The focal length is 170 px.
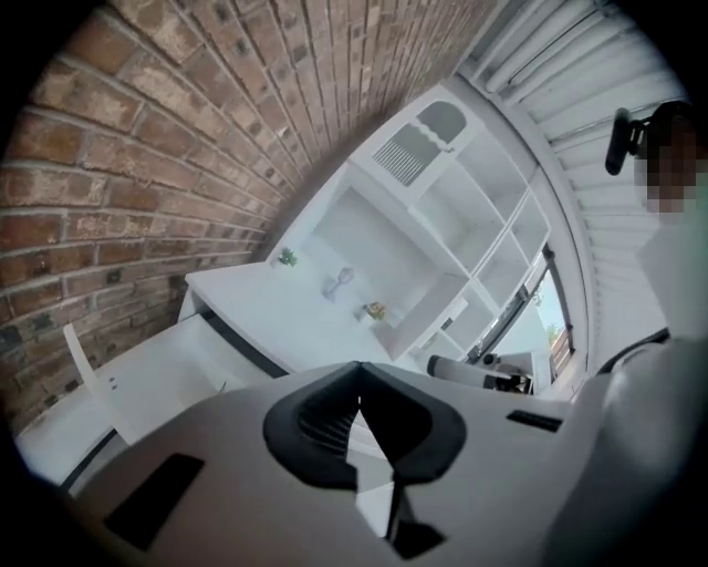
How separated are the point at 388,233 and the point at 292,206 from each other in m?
0.513

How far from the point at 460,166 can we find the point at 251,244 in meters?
0.959

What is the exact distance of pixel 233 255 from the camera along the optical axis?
0.589m

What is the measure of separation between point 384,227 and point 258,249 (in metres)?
0.659

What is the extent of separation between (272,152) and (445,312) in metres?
0.857

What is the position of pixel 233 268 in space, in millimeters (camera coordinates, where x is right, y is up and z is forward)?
(-350, 40, 417)

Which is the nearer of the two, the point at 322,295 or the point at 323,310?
the point at 323,310

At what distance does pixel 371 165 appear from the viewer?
53.7 cm

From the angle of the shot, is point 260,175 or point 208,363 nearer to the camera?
point 208,363

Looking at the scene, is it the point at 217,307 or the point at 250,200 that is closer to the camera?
the point at 217,307

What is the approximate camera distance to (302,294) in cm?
63.9

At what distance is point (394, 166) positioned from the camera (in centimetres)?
54.3

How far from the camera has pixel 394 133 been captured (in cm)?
51.1

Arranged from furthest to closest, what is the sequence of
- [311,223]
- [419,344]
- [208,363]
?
[419,344] > [311,223] > [208,363]

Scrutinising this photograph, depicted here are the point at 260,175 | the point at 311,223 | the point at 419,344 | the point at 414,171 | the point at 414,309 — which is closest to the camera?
the point at 260,175

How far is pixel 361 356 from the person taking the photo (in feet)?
1.832

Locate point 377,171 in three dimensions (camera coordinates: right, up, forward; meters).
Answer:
(0.080, 0.408, 0.541)

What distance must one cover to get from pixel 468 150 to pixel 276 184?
39.14 inches

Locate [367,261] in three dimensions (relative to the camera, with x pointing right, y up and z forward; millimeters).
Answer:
(66, 113, 905)

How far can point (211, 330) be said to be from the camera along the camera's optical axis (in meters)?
0.340

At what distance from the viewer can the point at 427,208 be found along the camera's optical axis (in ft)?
2.688

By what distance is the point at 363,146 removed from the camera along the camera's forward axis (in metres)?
0.524

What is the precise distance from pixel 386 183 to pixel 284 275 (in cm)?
53.2
